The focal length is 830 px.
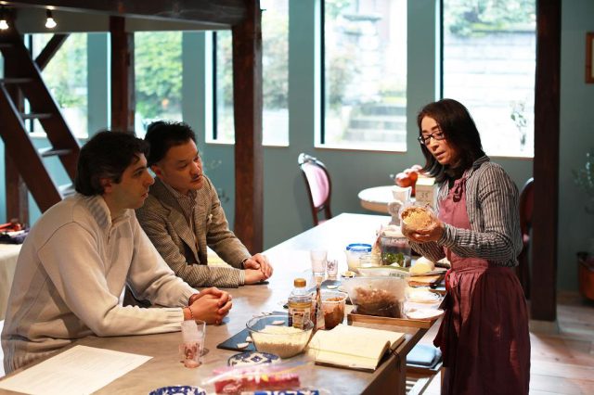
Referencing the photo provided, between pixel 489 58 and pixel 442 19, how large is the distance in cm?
52

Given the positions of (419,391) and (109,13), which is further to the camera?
(109,13)

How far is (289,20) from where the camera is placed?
7.37 metres

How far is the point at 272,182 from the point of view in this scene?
299 inches

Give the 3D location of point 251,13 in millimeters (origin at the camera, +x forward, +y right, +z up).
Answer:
(5355, -290, 1188)

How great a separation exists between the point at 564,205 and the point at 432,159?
3692 mm

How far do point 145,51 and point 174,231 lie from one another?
5.48 meters

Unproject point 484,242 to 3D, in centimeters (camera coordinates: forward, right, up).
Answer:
(285, 65, -15)

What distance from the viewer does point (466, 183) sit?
3.04 metres

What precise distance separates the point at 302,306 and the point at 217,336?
0.29 m

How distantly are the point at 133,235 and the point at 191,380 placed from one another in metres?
0.78

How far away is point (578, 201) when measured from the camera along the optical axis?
255 inches

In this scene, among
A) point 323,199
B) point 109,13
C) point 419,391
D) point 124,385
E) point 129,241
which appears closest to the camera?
point 124,385

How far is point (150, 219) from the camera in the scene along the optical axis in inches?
122

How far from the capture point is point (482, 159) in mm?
3037

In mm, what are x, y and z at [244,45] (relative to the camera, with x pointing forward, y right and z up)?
(5379, -340, 983)

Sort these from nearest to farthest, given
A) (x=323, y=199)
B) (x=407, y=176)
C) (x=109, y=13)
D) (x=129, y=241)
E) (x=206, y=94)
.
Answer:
(x=129, y=241) < (x=109, y=13) < (x=407, y=176) < (x=323, y=199) < (x=206, y=94)

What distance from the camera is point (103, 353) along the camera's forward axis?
236 cm

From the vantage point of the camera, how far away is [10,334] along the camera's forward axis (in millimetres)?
2562

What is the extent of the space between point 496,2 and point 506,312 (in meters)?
4.41

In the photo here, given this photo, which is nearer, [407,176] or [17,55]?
[407,176]

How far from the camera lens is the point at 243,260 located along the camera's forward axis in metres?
3.44

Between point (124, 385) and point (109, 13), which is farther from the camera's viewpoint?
point (109, 13)
